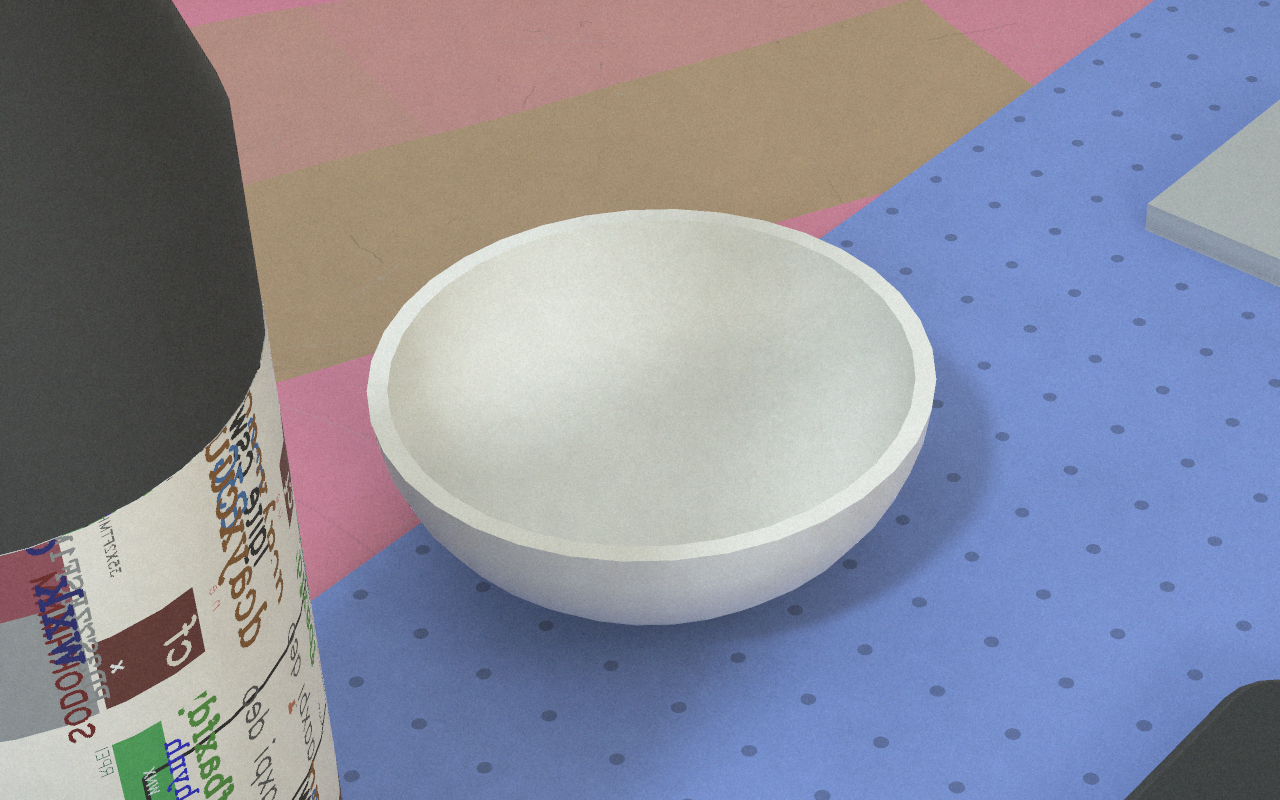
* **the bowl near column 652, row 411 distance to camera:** 40.7 centimeters
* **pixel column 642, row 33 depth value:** 50.9 centimeters
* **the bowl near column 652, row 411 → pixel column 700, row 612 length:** 6.0 centimeters
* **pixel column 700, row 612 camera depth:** 35.5 centimeters
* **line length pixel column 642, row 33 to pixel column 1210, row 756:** 22.2 centimeters
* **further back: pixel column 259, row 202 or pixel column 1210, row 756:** pixel column 259, row 202
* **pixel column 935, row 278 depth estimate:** 44.0 centimeters
